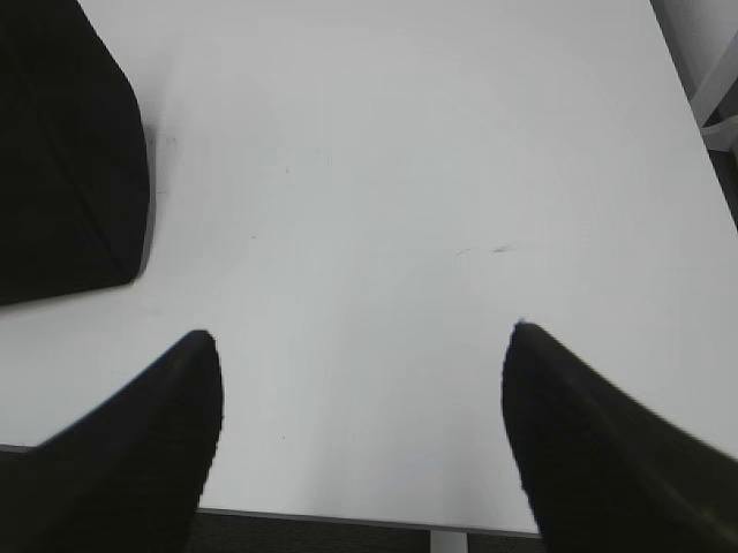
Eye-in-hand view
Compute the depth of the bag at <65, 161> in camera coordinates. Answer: 28.6 centimetres
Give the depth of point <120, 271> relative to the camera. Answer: 34.4 centimetres
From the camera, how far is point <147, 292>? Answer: 35.6 centimetres
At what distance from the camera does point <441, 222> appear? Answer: 38.7 centimetres
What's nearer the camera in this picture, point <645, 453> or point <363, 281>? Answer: point <645, 453>
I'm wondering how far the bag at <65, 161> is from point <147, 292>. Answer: 9.9 centimetres
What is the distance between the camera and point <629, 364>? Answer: 33.7 centimetres
